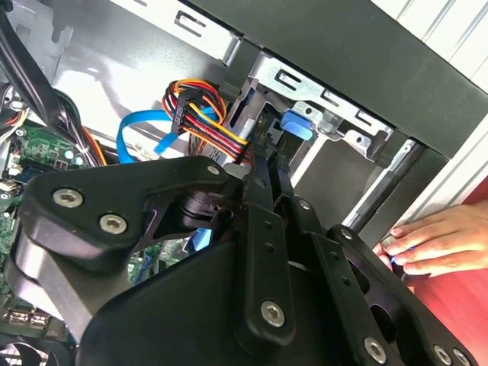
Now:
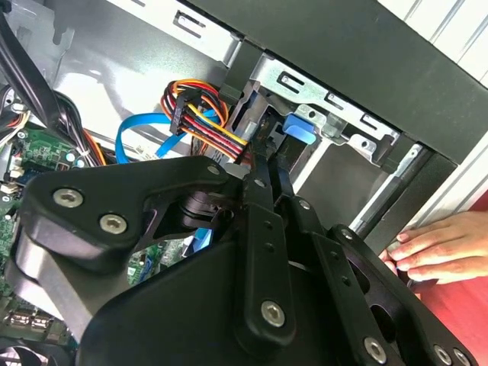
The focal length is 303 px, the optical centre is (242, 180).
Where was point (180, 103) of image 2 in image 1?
[181, 102]
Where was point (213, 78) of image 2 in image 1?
[210, 76]
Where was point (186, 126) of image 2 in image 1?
[187, 125]
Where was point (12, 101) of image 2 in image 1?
[10, 99]
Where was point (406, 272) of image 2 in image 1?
[402, 266]
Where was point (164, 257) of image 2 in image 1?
[162, 253]
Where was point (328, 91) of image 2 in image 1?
[324, 89]
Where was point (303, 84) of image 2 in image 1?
[300, 81]
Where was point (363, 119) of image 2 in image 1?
[358, 115]
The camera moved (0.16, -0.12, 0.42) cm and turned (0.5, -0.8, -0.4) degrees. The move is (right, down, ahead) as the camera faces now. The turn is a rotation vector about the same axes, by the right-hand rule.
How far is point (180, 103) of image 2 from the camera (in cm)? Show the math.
Same point in image 1: (181, 102)
Lens distortion: small
Corrected for the turn = (181, 102) rotated by (-0.5, 0.8, 0.4) degrees = (186, 105)
Parallax in x = 186 - 180 = 6 px, too small to triangulate
Depth ≈ 14.6 cm
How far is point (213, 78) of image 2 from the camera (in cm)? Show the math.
Same point in image 1: (210, 76)
Lens distortion: small
Corrected for the turn = (210, 76) rotated by (-0.5, 0.8, 0.4) degrees = (215, 79)
Parallax in x = 215 - 213 = 2 px, too small to triangulate
Depth ≈ 28.8 cm
